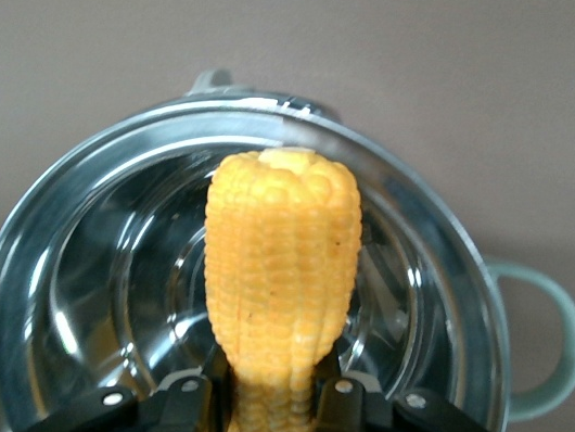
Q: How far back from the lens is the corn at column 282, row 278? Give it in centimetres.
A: Looks like 12.1 cm.
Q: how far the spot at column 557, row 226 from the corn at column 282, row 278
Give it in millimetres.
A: About 251 mm, straight-line.
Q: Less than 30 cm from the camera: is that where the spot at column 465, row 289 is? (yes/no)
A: yes
